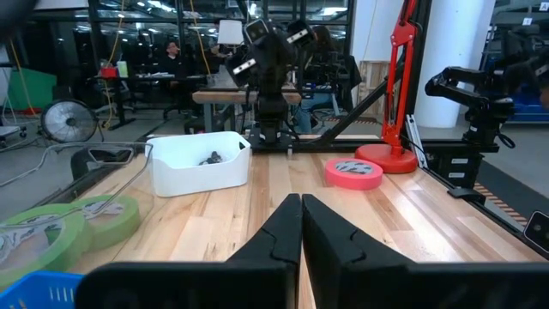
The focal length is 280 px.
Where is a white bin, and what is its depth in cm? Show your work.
Pixel: (182, 177)
Endpoints: (151, 168), (248, 157)
Span in pixels = √((248 - 151)² + (168 - 157)²) = 98 px
Physical span ≈ 17.9 cm
Depth = focal length × physical span / span in pixels = 280 × 17.9 / 98 = 51.1 cm
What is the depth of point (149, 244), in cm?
39.0
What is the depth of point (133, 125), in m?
4.211
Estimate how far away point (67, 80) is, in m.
4.353
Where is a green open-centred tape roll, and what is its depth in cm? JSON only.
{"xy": [63, 235], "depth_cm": 32.8}
